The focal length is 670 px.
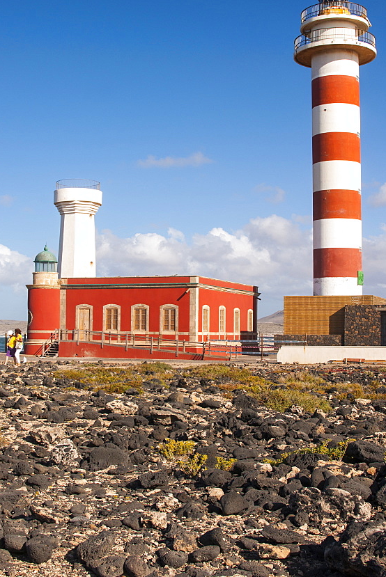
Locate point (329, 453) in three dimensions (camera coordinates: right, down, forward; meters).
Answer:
(1.92, 2.32, 9.58)

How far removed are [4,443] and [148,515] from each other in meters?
4.15

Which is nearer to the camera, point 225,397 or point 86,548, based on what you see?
point 86,548

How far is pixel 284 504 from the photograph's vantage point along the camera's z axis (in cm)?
765

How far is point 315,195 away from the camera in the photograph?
2923cm

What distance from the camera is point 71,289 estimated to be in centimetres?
3234

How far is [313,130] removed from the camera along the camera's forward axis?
2955 centimetres

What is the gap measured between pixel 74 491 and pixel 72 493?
34mm

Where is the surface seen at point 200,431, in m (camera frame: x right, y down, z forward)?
(0.12, 2.43, 11.47)

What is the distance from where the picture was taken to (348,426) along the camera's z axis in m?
12.0

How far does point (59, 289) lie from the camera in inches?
1277

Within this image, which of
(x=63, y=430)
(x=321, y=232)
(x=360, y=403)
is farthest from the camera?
(x=321, y=232)

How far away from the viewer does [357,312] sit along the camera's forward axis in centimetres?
2826

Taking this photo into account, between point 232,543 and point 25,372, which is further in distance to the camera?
point 25,372

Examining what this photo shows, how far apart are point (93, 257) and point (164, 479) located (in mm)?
27677

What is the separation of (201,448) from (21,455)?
8.69 feet

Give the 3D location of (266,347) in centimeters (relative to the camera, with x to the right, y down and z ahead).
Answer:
(314, 253, 2896)

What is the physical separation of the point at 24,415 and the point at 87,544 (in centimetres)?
660

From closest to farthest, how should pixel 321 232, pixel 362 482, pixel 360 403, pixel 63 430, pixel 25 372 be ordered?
1. pixel 362 482
2. pixel 63 430
3. pixel 360 403
4. pixel 25 372
5. pixel 321 232

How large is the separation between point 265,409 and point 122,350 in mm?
16650

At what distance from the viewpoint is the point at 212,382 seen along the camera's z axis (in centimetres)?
1823

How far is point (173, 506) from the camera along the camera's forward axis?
7.86m

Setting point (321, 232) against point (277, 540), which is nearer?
point (277, 540)
